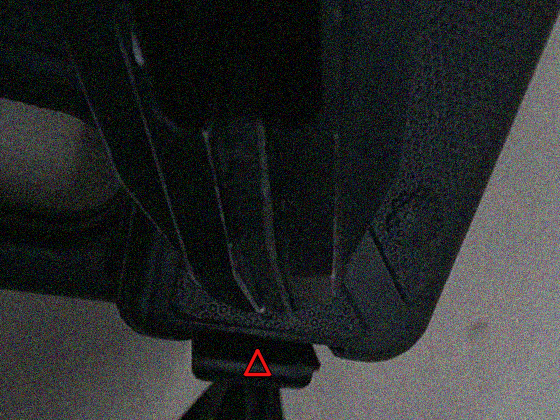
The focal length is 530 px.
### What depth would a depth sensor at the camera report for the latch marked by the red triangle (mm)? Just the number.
108

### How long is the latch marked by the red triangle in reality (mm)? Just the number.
27

